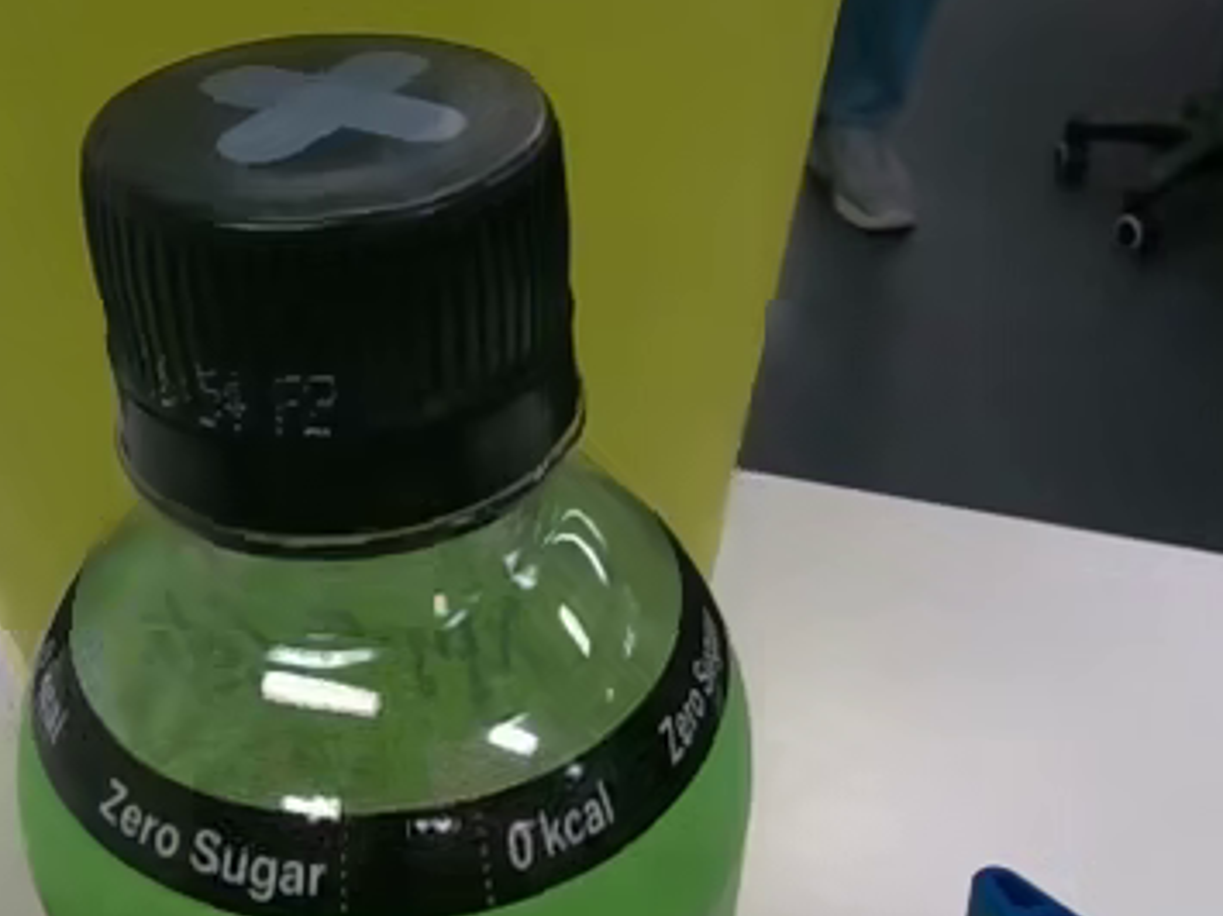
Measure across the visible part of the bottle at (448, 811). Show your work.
Real size ≈ 5.6 cm
Edge pixels: (23, 767), (742, 843)
Size in pixels = √((742 - 23)² + (843 - 767)²) = 723 px
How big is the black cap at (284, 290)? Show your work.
Real size ≈ 2.9 cm
Edge pixels: (103, 307), (566, 265)
Size in pixels = √((566 - 103)² + (307 - 265)²) = 465 px
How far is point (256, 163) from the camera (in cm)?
7.8
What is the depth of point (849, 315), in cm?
173.4
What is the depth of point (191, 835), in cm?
9.2
